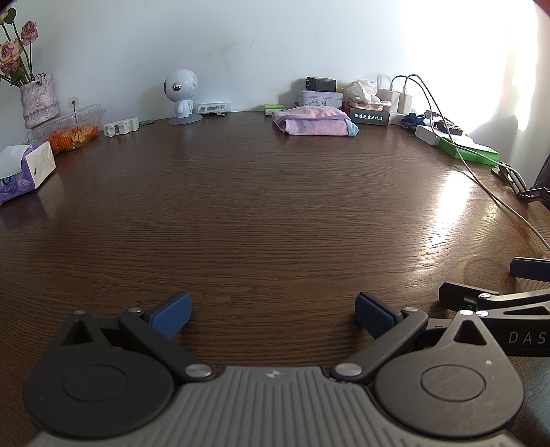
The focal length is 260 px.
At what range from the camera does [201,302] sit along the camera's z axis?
0.522 ft

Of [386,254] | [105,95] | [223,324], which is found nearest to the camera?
[223,324]

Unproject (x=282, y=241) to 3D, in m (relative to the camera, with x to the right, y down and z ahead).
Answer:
(0.006, 0.008, 0.208)

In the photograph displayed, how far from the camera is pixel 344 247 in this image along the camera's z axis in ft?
0.663

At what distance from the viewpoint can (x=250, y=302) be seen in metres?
0.160

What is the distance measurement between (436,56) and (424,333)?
0.804 meters

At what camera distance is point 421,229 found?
222mm

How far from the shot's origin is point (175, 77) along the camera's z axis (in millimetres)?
471

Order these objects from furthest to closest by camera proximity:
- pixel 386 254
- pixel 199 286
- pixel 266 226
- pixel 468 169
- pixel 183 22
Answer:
pixel 183 22, pixel 468 169, pixel 266 226, pixel 386 254, pixel 199 286

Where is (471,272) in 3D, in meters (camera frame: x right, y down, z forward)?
(0.172, 0.036, 0.175)

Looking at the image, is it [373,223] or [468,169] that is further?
[468,169]

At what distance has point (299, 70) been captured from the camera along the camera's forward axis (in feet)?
1.846

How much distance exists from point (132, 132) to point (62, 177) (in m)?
0.233

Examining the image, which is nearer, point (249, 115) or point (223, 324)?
point (223, 324)

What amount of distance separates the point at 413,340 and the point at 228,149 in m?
0.366

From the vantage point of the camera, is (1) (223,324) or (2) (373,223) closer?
(1) (223,324)

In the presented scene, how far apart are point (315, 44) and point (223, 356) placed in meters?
0.681

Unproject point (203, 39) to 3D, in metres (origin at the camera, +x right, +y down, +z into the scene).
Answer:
(-0.183, -0.489, 0.498)

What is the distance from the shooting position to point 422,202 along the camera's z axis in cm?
26.2

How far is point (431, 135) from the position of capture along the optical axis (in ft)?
1.457

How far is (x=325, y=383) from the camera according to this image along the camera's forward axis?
5.4cm

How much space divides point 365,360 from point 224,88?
26.87 inches

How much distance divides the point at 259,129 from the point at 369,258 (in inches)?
14.13
